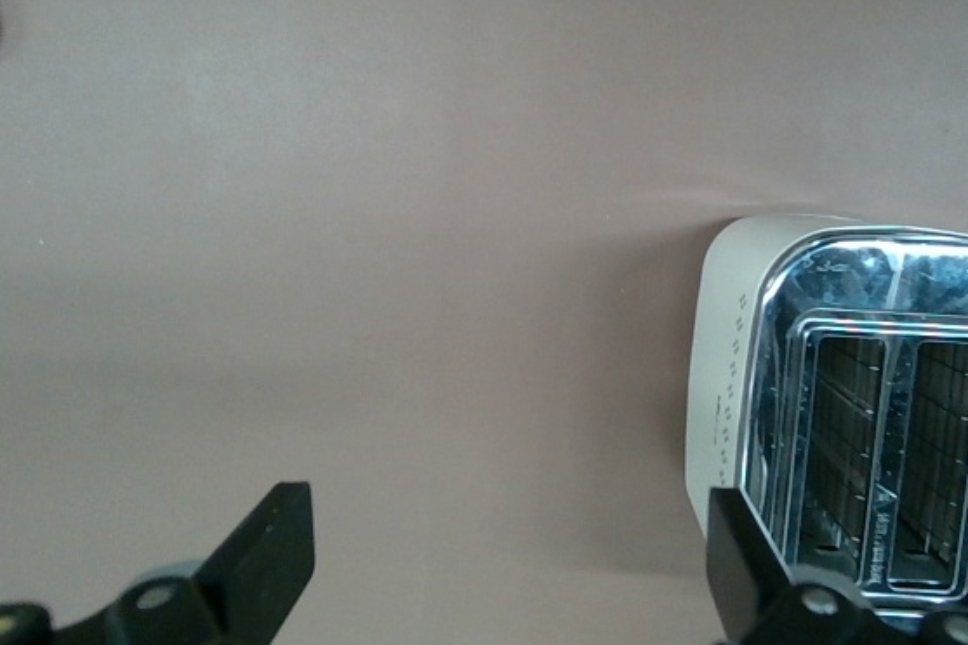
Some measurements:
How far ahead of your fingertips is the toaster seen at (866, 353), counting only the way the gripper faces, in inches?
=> roughly 7.9 inches
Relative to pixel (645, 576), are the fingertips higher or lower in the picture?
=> higher
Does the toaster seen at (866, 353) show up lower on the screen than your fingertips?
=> no
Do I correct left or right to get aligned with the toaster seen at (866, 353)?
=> right
